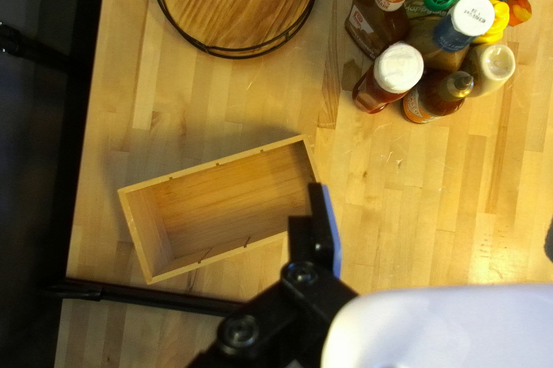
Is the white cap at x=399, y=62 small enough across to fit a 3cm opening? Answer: No
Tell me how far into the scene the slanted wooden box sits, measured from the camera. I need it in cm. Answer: 61.4cm
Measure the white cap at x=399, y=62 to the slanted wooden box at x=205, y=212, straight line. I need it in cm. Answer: 34.4cm
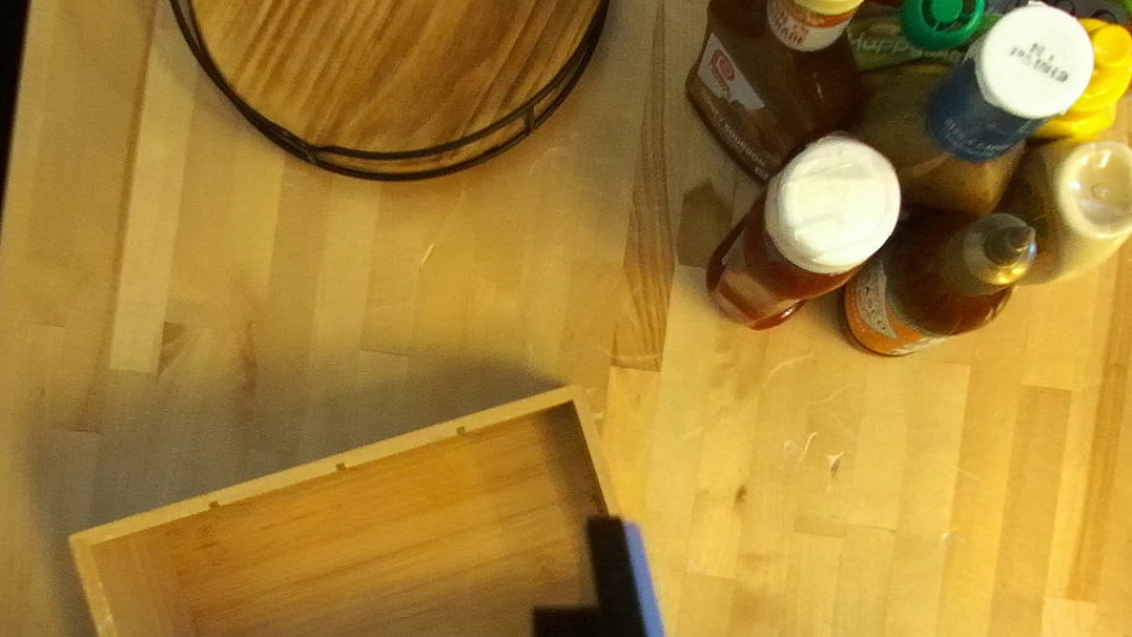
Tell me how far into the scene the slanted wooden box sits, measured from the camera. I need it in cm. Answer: 61.4cm
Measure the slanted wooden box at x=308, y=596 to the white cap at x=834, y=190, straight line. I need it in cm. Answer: 34.4cm
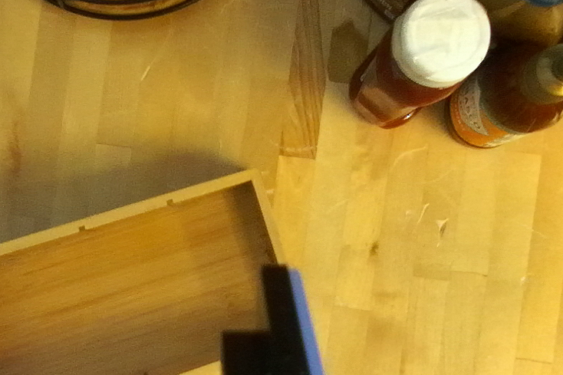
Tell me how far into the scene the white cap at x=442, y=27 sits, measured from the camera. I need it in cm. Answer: 46.5cm
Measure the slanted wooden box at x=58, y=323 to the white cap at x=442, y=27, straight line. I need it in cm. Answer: 34.4cm
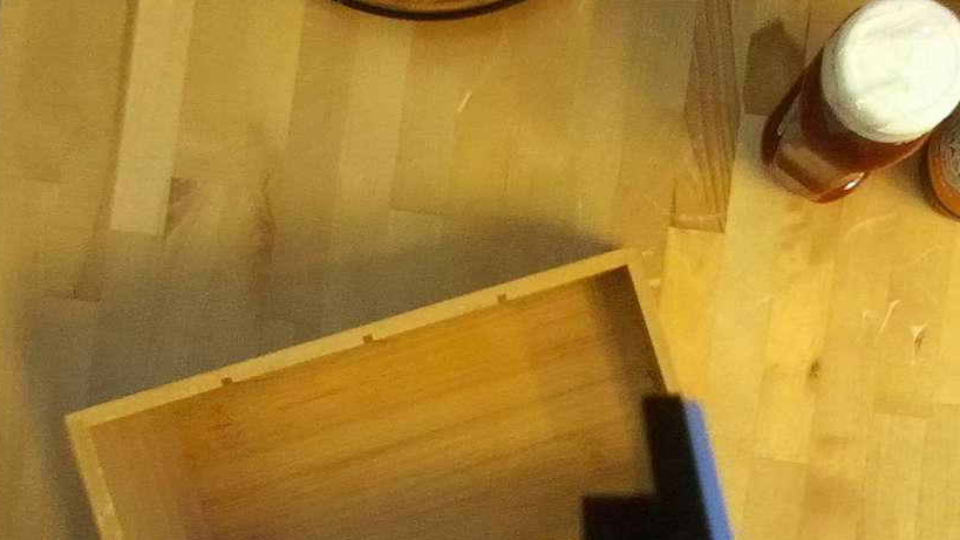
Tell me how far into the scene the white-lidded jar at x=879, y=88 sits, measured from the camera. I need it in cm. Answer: 46.5cm
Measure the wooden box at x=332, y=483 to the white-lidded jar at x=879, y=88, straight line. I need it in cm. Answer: 32.2cm
